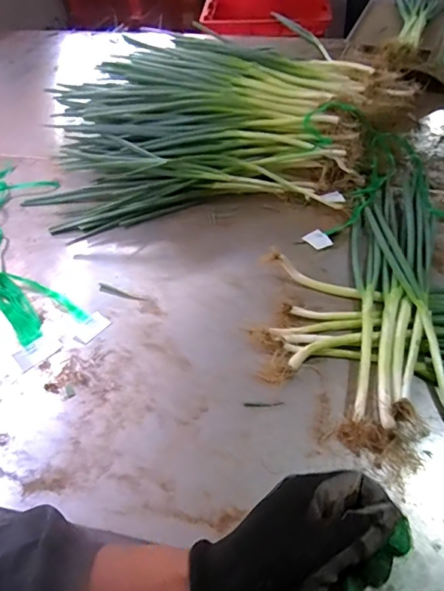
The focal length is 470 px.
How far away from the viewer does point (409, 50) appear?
3.773 feet

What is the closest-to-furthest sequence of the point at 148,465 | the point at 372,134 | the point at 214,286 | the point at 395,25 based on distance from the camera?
the point at 148,465, the point at 214,286, the point at 372,134, the point at 395,25

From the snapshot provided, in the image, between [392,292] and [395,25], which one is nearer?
[392,292]

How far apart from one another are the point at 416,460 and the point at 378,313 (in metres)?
0.246

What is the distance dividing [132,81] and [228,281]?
22.47 inches

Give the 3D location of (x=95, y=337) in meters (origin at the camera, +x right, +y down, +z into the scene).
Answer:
(-0.221, 0.074, 0.815)

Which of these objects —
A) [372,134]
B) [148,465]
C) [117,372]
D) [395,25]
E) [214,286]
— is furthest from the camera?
[395,25]

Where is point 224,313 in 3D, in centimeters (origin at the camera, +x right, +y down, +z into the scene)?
(0.5, 3.2, 83.7)

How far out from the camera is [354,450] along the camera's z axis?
65.9 centimetres

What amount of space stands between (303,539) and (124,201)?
0.823m

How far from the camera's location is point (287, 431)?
694 mm

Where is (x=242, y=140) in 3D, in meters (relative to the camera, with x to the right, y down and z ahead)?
(0.045, -0.338, 1.011)

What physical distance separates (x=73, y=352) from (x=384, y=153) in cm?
78.3

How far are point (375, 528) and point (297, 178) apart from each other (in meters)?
0.847

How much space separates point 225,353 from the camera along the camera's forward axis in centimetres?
77.3

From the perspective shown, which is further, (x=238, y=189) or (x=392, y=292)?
(x=238, y=189)

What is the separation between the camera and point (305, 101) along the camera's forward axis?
998 millimetres

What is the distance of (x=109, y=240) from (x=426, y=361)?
25.30 inches

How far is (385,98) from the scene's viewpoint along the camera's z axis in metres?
1.018

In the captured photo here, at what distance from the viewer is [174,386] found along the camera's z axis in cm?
74.2

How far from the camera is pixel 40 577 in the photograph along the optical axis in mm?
295

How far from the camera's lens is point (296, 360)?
74.7 centimetres

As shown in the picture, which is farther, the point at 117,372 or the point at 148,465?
the point at 117,372
